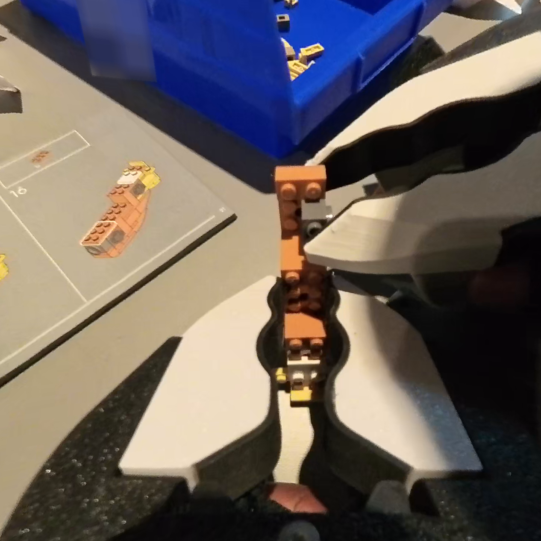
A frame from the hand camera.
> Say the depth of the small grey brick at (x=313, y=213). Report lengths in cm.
11.2
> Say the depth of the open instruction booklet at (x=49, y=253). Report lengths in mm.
202
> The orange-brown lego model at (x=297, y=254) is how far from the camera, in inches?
4.7
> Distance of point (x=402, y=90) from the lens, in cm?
12.0
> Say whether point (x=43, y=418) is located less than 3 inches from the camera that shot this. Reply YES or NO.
NO
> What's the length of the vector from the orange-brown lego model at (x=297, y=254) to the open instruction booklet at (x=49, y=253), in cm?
15.2
